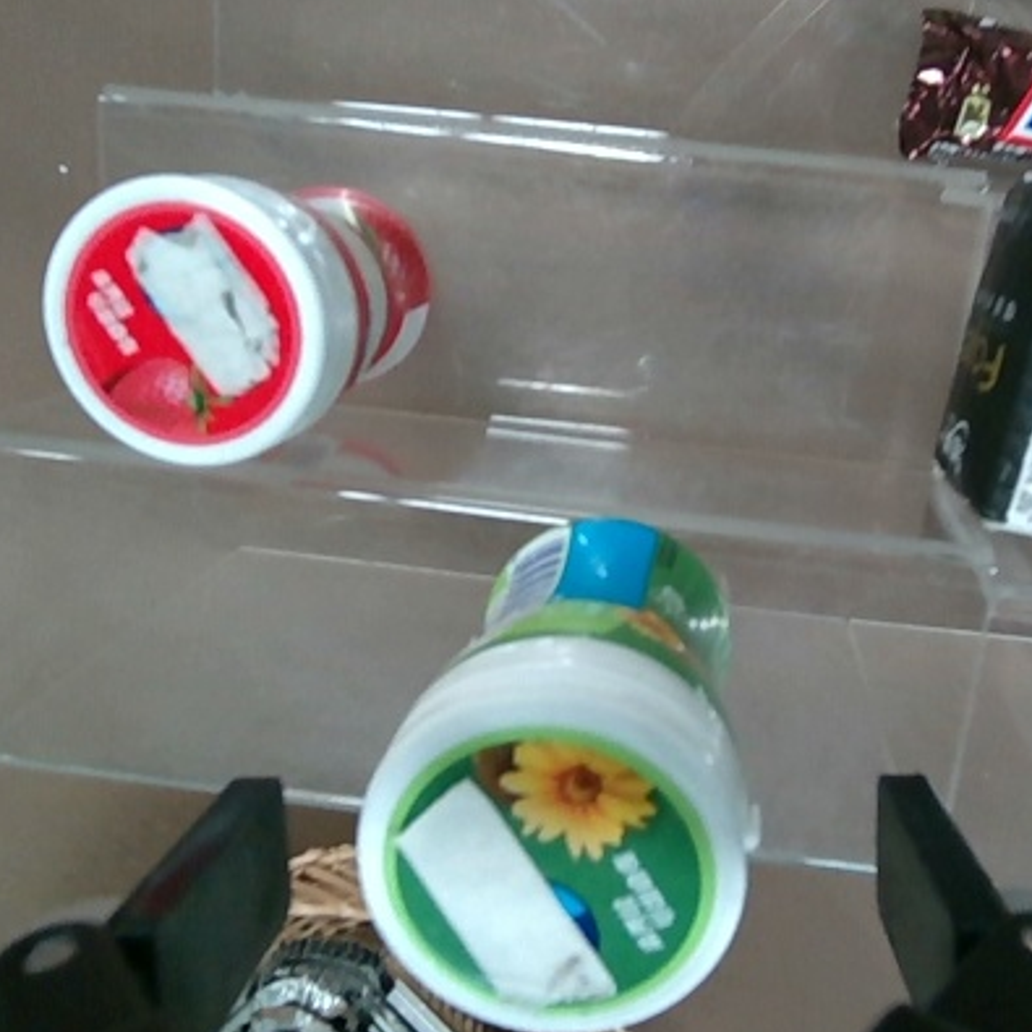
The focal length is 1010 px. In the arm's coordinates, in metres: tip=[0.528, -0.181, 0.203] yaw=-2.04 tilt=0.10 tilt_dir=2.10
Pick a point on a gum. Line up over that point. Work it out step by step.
Gum: at (565, 842)
Where the gripper would land: (586, 786)
Gap right in the picture: about 0.000 m
Gap up in the picture: about 0.003 m
Picture right, in the arm's axes = (cos(yaw), sin(yaw)) = (cos(-2.04), sin(-2.04)) = (-0.452, -0.892)
Picture up, in the arm's axes = (-sin(yaw), cos(yaw)) = (0.892, -0.452)
Move = gap right * picture right + gap up * picture up = 0.000 * (-0.452, -0.892) + 0.003 * (0.892, -0.452) = (0.003, -0.001) m
New position = tip + move = (0.528, -0.181) + (0.003, -0.001) = (0.531, -0.182) m
Length of the move = sqrt(0.003^2 + (-0.001)^2) = 0.003 m
Lined up before the move (within 0.02 m)? 0.003 < 0.02, so yes
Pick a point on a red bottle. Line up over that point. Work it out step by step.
Red bottle: at (218, 317)
Where the gripper would land: (586, 786)
Gap right in the picture: about -0.071 m
Gap up in the picture: about 0.070 m
Picture right, in the arm's axes = (cos(yaw), sin(yaw)) = (cos(-2.04), sin(-2.04)) = (-0.452, -0.892)
Picture up, in the arm's axes = (-sin(yaw), cos(yaw)) = (0.892, -0.452)
Move = gap right * picture right + gap up * picture up = -0.071 * (-0.452, -0.892) + 0.070 * (0.892, -0.452) = (0.095, 0.032) m
New position = tip + move = (0.528, -0.181) + (0.095, 0.032) = (0.623, -0.149) m
Length of the move = sqrt(0.095^2 + 0.032^2) = 0.100 m
Lined up before the move (within 0.02 m)? 0.100 >= 0.02, so no
